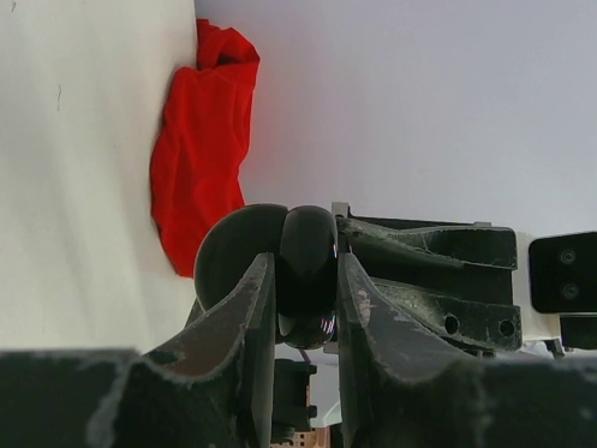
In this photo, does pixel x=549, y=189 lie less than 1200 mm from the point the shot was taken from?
Yep.
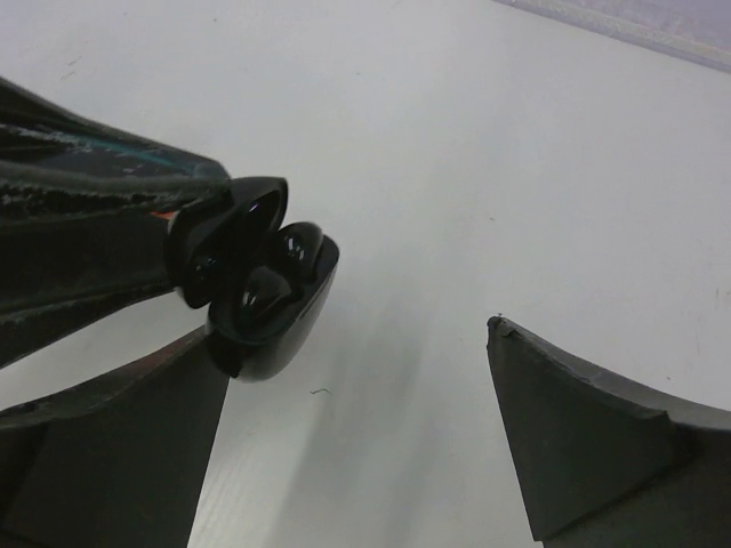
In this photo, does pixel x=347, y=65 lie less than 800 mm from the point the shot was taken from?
Yep.
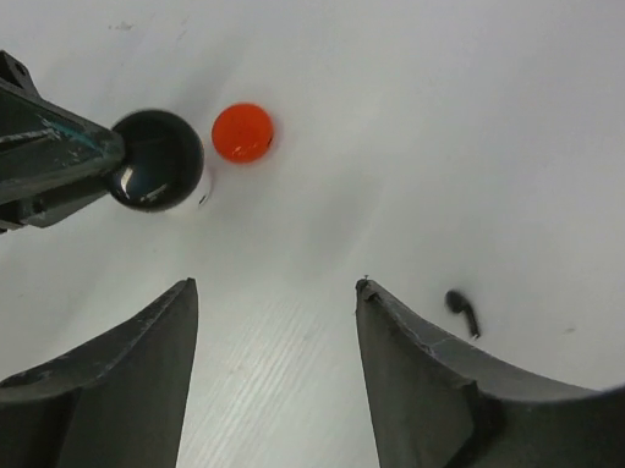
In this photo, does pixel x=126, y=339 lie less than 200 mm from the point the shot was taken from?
Yep.
